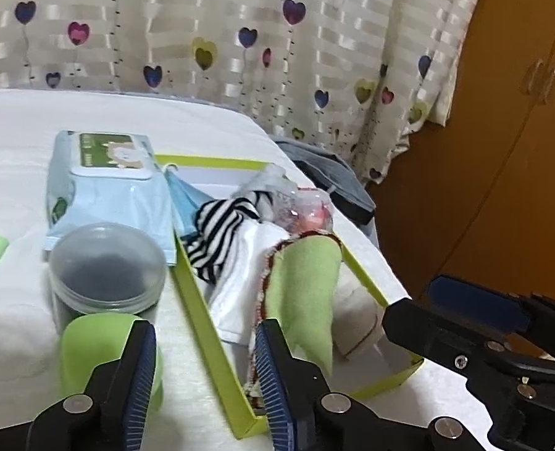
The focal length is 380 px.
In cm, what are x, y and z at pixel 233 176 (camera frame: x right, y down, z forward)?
(-4.9, -5.5, 42.3)

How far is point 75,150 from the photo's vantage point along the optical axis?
0.270 metres

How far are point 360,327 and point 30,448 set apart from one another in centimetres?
23.5

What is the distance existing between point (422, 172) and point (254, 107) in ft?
1.754

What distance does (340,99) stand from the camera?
997mm

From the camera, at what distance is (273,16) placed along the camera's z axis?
2.626ft

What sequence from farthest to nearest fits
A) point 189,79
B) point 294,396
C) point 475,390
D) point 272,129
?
point 272,129 → point 189,79 → point 475,390 → point 294,396

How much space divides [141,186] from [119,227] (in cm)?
5.0

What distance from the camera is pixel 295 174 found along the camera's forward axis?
1.735ft

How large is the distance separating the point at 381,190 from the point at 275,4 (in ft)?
2.204

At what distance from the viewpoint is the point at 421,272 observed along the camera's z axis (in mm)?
1106

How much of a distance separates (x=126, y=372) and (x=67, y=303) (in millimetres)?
117

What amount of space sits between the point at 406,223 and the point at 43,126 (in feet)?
3.354

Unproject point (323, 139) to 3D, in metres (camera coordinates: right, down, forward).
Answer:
(0.135, -0.238, 1.048)

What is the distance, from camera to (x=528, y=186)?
0.813m

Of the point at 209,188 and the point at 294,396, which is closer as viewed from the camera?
the point at 294,396

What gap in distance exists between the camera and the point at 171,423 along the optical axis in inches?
7.63

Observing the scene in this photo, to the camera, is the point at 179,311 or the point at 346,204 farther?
the point at 346,204

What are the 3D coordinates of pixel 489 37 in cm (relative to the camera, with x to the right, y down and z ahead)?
(61.5, -50.7, 84.3)

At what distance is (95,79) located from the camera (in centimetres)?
69.7

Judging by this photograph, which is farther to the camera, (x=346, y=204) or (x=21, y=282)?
(x=346, y=204)

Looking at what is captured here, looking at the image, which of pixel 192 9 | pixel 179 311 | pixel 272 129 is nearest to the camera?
pixel 179 311

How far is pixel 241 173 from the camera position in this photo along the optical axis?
16.72 inches
